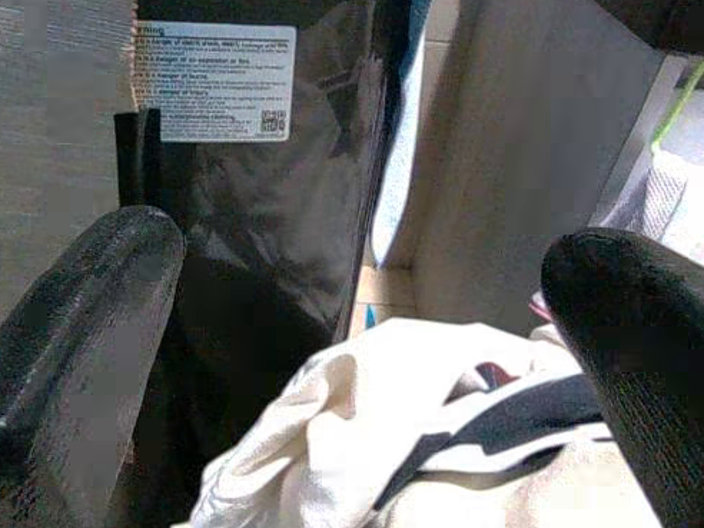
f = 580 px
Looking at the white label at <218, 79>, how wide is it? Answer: 6.1 centimetres
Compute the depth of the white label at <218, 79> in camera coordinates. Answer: 22.2 centimetres
